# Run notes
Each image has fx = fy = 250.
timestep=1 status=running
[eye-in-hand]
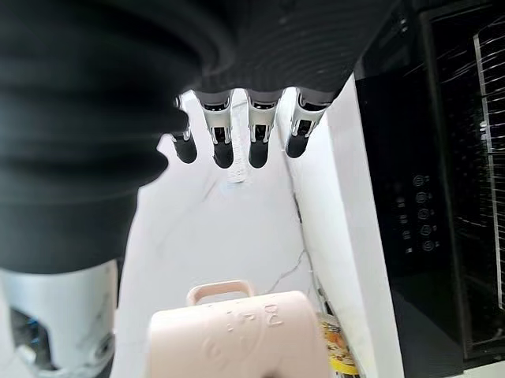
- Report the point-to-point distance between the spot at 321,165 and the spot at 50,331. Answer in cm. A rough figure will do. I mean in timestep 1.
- ~39 cm
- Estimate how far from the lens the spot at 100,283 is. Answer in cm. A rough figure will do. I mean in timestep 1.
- ~6 cm
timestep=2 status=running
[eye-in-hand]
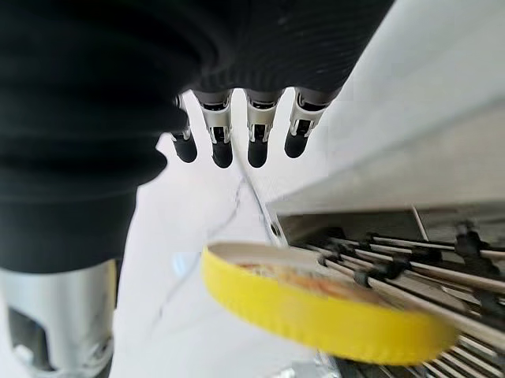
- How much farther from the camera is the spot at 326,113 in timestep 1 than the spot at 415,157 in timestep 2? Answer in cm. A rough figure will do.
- 17 cm
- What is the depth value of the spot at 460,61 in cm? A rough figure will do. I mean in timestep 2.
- ~12 cm
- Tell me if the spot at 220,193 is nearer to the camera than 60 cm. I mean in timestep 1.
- no
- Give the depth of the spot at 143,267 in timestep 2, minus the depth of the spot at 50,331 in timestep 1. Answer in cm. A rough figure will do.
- 47 cm
